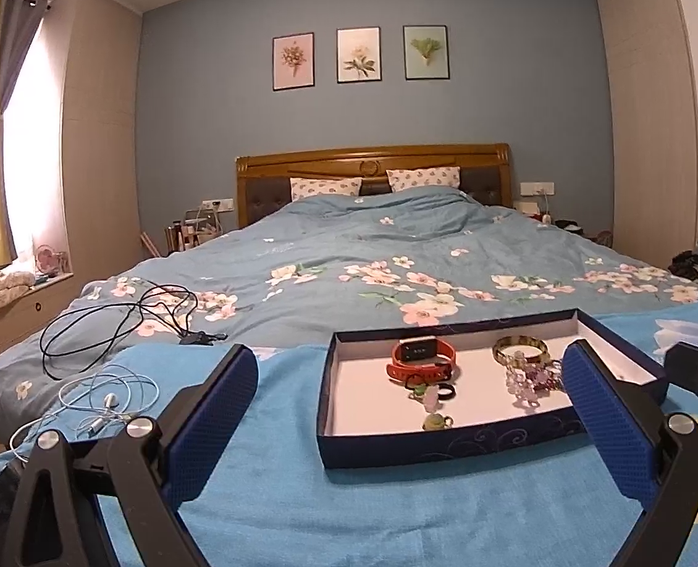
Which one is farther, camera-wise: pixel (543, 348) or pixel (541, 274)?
Pixel (541, 274).

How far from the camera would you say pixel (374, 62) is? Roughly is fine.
2.2 metres.

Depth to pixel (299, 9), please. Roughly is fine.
2.1 metres.

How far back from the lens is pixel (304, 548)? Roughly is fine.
0.2 metres.

